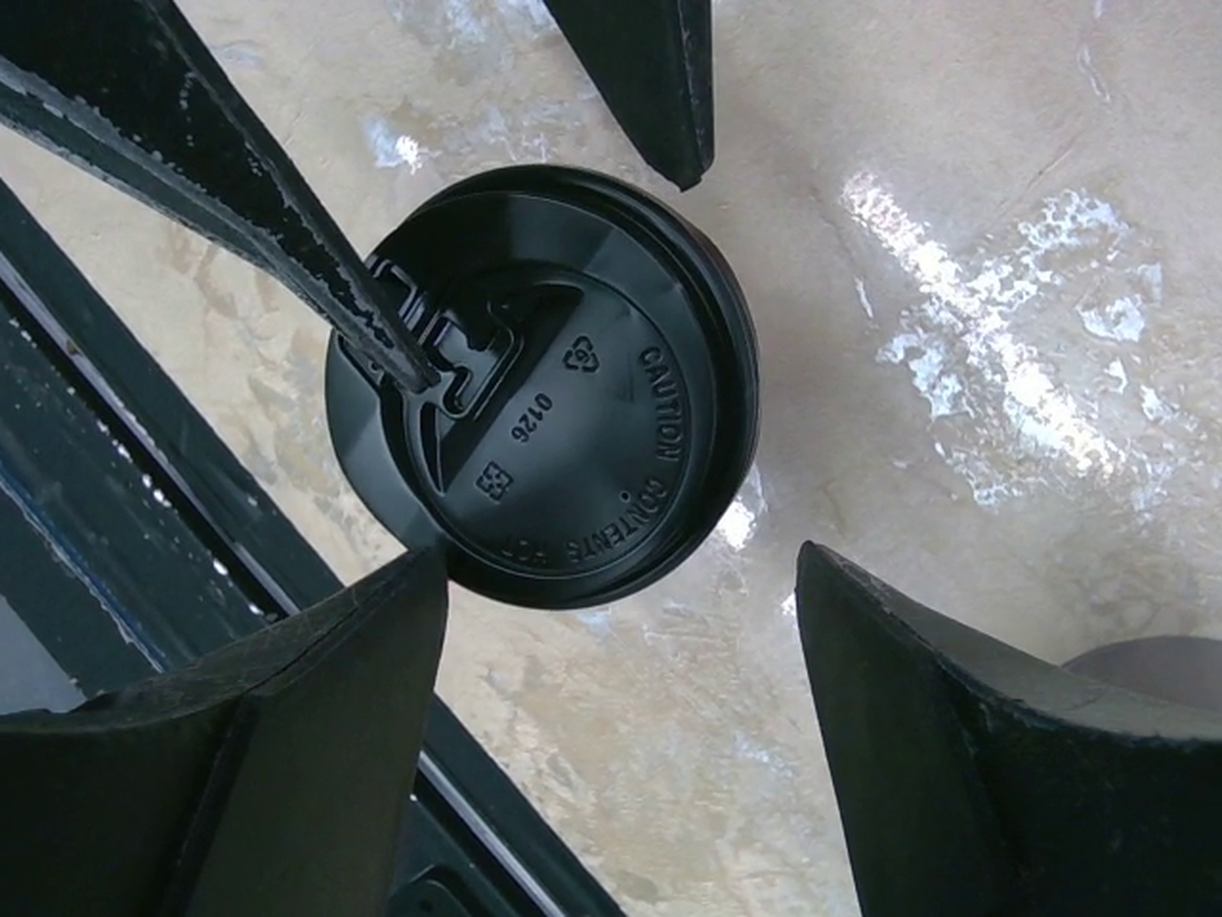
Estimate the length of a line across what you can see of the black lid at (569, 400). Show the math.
Actual size ≈ 8.2 cm
Opposite edges: (376, 254), (719, 515)
Apparent size = √((719 − 376)² + (515 − 254)²) = 431 px
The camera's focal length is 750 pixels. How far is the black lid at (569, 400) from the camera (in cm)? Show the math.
Depth = focal length × actual size / apparent size = 750 × 8.2 / 431 = 14.3 cm
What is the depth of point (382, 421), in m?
0.149
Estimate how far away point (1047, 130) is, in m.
0.215
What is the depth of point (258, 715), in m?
0.073
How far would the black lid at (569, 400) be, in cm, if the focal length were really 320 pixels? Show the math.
Depth = focal length × actual size / apparent size = 320 × 8.2 / 431 = 6.1 cm
